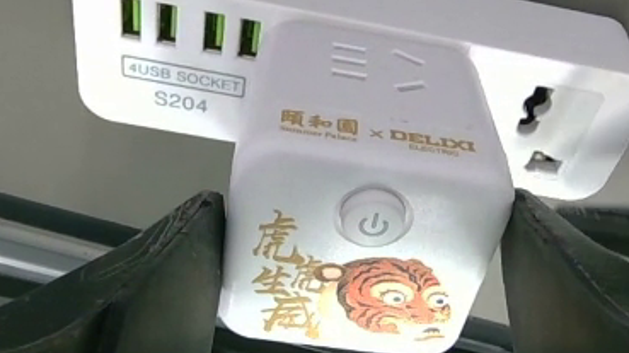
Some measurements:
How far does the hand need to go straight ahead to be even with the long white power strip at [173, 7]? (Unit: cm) 5
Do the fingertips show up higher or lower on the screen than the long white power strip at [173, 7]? lower
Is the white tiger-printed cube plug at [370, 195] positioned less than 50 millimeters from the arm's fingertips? yes
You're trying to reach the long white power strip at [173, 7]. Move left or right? left
